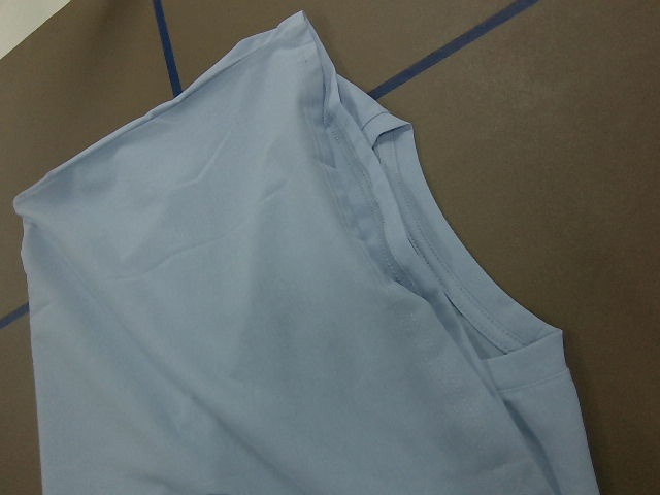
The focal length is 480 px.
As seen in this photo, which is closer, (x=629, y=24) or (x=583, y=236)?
(x=583, y=236)

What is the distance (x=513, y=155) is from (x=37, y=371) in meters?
0.40

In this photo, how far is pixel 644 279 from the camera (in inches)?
9.25

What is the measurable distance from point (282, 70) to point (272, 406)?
26.2 cm

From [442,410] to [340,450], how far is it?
6.2cm

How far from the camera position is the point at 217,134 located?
402 mm

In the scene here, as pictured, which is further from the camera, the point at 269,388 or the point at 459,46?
the point at 459,46

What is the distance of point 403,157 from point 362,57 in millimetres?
100

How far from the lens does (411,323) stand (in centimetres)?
27.4

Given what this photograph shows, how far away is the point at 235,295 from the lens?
1.091 ft

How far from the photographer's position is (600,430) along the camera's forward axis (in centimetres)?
22.2

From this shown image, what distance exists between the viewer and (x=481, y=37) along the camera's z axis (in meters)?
0.32

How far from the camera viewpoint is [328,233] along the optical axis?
316 mm

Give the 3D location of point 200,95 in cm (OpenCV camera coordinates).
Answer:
(-11.8, -13.6, 43.0)

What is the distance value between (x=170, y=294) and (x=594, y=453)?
0.28 m

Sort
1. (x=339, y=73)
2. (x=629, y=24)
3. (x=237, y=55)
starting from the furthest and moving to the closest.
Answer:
(x=237, y=55) > (x=339, y=73) > (x=629, y=24)

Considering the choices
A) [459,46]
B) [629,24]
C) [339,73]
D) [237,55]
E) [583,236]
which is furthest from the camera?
[237,55]

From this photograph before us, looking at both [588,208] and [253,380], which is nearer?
[588,208]

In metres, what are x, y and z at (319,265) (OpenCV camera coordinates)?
(-0.008, 0.013, 0.312)

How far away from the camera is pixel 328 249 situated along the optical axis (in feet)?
1.03

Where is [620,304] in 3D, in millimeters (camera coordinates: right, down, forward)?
(143, 29, 236)

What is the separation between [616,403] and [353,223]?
17.4cm

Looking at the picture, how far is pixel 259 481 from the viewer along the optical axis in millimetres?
280
